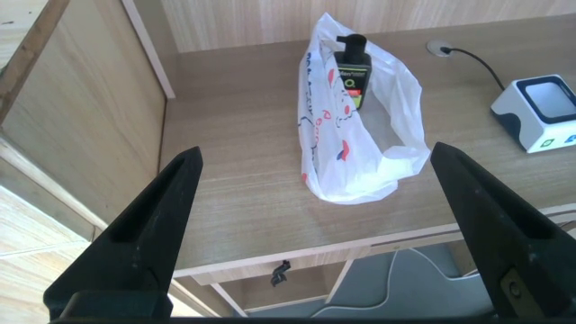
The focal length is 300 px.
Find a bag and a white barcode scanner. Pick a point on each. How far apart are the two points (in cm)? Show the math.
Bag: at (360, 171), depth ≈ 32.4 cm
White barcode scanner: at (540, 112), depth ≈ 45.0 cm
Difference in the image plane ≈ 32.4 cm
Depth difference = 45.0 - 32.4 = 12.6 cm
Distance = √(difference in the image plane² + depth difference²) = √(32.4² + 12.6²) = 34.8 cm
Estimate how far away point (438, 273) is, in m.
1.03
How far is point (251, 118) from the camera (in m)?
0.52
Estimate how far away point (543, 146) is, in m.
0.46
